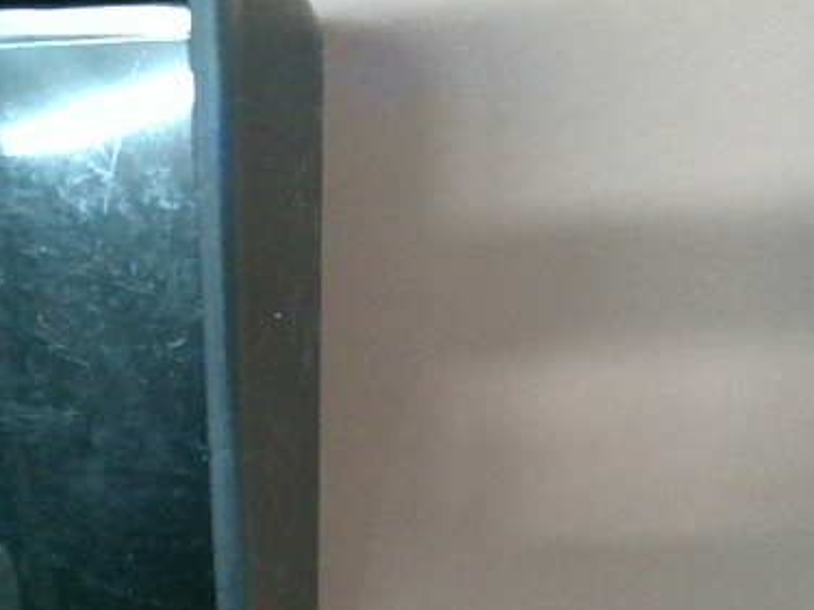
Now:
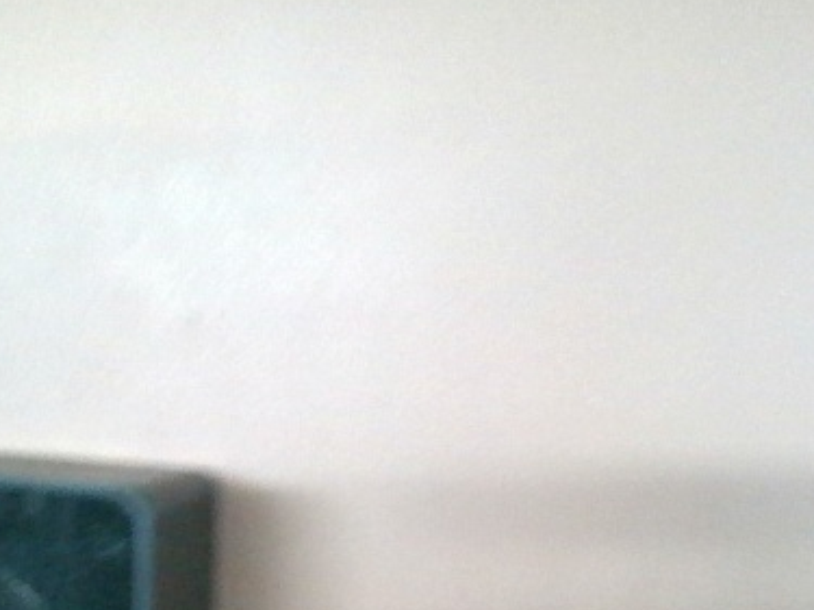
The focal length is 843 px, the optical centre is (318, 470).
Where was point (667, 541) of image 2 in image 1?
[679, 236]
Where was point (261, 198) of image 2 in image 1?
out of view
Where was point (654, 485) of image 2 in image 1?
[655, 137]
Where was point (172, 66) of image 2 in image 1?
out of view
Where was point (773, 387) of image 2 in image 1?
out of view
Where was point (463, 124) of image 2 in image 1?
out of view
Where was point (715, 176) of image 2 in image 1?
out of view
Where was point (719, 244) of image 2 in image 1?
out of view
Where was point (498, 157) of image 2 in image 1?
out of view
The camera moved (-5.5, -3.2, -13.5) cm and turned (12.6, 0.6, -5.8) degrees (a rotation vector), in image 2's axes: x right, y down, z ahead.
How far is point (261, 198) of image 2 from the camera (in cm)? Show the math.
Same point in image 1: out of view, so can't triangulate
Estimated depth ≈ 36.4 cm
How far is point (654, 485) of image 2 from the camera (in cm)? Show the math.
Same point in image 1: (655, 137)
Lens distortion: small
With the camera's turn undone = (655, 137) rotated by (-12.6, -0.6, 5.8) degrees = (648, 370)
Shift in y = 370 − 485 = -115 px
Pixels from centre = 370 − 470 = -100 px
Depth = (focal length × move down − pixels from centre × move ahead) / shift = (843 × (-3.2) − (-100) × (-13.5)) / (-115) = (-2697.6 − 1350) / (-115) = -4047.6 / (-115) = 35.2 cm
